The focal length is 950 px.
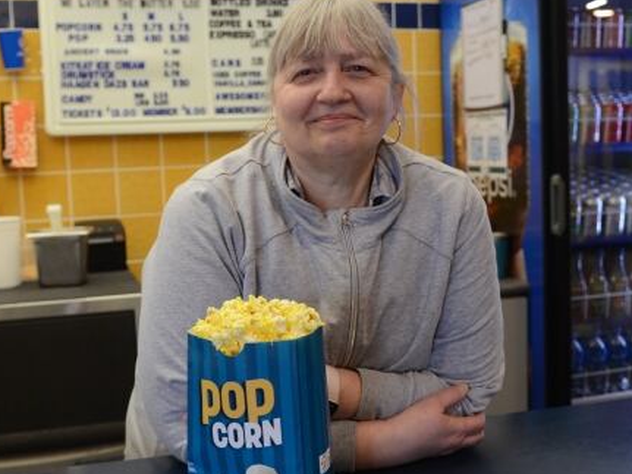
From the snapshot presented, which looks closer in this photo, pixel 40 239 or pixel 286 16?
pixel 286 16

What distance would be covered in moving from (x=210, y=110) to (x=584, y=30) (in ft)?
4.53

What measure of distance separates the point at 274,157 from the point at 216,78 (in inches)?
79.7

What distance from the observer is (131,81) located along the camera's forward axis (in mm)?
3491

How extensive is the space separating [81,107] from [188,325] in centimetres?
213

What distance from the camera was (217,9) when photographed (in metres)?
3.57

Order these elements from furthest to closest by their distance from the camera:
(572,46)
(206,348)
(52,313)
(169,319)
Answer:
1. (572,46)
2. (52,313)
3. (169,319)
4. (206,348)

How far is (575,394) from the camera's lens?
3513 millimetres

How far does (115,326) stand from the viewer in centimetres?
270

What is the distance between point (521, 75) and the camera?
3237 mm

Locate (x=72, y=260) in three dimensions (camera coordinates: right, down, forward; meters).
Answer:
(-0.74, 0.07, 2.89)

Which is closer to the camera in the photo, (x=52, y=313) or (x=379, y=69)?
(x=379, y=69)

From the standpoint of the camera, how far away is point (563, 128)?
3108 millimetres

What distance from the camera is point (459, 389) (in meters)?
1.57

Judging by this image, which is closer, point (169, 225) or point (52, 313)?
point (169, 225)

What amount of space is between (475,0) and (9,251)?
1.89 metres

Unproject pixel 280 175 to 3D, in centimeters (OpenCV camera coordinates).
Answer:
(-6, -10, 160)

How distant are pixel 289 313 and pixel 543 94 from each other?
217 cm

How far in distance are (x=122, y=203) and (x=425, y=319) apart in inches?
84.0

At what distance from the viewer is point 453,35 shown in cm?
375

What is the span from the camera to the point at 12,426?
263 centimetres

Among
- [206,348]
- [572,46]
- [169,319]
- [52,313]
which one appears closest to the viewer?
[206,348]

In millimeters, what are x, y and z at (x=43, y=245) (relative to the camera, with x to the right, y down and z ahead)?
(-828, 27, 2883)
